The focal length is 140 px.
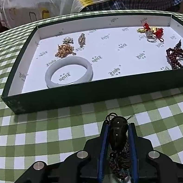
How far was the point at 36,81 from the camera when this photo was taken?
0.671 ft

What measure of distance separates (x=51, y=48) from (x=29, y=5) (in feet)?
2.250

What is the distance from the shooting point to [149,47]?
9.25 inches

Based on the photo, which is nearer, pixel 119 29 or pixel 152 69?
pixel 152 69

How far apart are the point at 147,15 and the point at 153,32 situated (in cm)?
5.6

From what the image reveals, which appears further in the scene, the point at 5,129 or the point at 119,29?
the point at 119,29

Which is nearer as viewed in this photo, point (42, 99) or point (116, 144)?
point (116, 144)

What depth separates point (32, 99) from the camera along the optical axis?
149 millimetres

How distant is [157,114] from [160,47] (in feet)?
0.484

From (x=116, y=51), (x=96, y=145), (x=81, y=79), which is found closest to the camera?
(x=96, y=145)

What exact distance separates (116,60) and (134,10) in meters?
0.352

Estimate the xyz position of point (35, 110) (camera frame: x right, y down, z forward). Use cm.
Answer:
(-7.1, 2.4, 16.8)

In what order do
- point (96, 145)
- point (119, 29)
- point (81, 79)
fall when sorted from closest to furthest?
1. point (96, 145)
2. point (81, 79)
3. point (119, 29)

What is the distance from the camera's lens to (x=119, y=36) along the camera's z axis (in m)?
0.269

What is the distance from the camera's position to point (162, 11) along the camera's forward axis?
446 mm

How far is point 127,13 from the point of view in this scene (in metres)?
0.279

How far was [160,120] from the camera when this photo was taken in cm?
14.1

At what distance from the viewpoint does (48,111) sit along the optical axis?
16.8 centimetres

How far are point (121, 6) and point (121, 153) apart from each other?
674 mm

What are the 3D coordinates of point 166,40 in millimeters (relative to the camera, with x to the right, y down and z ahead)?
(149, -107, 249)

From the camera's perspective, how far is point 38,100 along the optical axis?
151 mm

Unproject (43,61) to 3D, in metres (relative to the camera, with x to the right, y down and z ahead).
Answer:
(-0.085, -0.051, 0.236)

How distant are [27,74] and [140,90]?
177mm
